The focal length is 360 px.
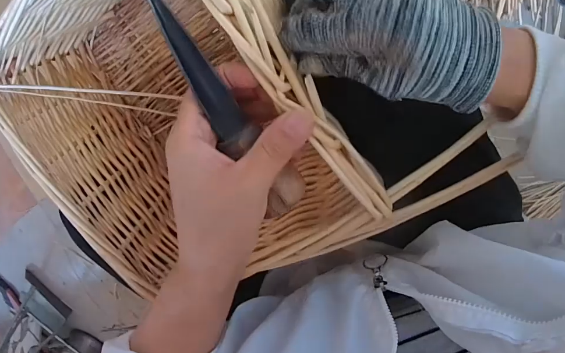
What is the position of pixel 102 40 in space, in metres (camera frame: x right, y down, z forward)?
(-0.222, -0.151, 0.370)

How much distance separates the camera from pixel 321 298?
0.916 feet

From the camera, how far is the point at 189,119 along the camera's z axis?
0.193 m

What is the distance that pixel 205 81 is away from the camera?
0.197m

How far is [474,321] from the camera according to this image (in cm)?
18.1

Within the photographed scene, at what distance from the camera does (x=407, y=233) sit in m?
0.301

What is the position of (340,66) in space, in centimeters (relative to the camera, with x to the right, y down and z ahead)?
(3.1, -5.8, 18.2)

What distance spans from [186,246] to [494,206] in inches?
10.60

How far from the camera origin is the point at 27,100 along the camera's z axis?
28.2cm

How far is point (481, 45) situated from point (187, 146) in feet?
0.527

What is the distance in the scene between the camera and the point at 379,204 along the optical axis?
22.6cm

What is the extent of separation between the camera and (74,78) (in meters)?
0.346

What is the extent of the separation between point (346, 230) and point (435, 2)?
0.155 meters

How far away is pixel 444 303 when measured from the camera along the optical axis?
0.201 metres

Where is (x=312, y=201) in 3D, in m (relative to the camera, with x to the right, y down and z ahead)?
(0.024, 0.020, 0.292)
